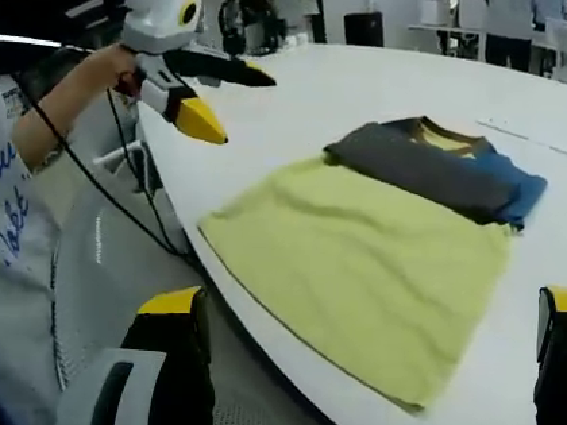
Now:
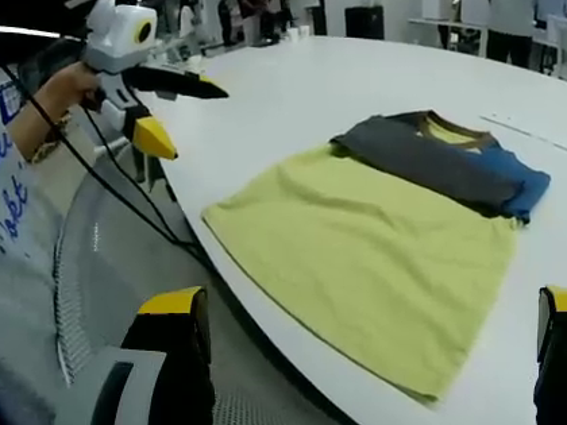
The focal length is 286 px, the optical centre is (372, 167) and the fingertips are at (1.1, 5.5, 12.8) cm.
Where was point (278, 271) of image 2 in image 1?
[270, 280]
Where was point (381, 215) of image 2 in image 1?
[373, 223]
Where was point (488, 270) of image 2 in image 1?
[480, 278]
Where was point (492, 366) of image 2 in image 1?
[482, 372]
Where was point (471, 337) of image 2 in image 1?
[462, 345]
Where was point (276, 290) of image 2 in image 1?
[267, 298]
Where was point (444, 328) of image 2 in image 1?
[434, 336]
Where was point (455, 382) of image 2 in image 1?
[444, 391]
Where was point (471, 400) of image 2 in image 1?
[461, 407]
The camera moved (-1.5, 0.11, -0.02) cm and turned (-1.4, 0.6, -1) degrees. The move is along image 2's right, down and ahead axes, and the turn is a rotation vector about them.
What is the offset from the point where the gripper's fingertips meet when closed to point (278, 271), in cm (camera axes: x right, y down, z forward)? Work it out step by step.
Match in image 1: (270, 280)
Lens distortion: too large to triangulate
Depth ~ 28.6 cm
Right of the camera ~ -10.2 cm
Down from the camera ~ 11.4 cm
From the fingertips = (right, down, depth) - fingertips = (-10.2, 11.4, 28.6) - (1.1, 5.5, 12.8) = (-11.3, 5.9, 15.8) cm
Between the fingers? no
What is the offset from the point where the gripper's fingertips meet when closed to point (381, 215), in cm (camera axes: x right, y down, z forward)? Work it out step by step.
Match in image 1: (373, 223)
Lens distortion: small
With the camera's turn undone = (373, 223) rotated by (1.4, -0.6, 1) degrees = (369, 216)
Parallax in x = 369 - 381 = -12 px
Pixels from centre = 369 - 372 = -3 px
Depth = (focal length * move right - pixels from centre * move ahead) / parallax = (286 * (-1.5) - (-3) * (-0.02)) / (-12) = (-429 - 0.06) / (-12) = -429.06 / (-12) = 35.8 cm
Right of the camera = (x - centre x) * depth / focal length = (381 - 372) * 35.8 / 286 = 1.1 cm
Down from the camera = (y - centre y) * depth / focal length = (215 - 167) * 35.8 / 286 = 6.0 cm
From the fingertips = (right, down, depth) - fingertips = (1.1, 6.0, 35.8) - (1.1, 5.5, 12.8) = (0.0, 0.5, 23.0) cm
Between the fingers? no
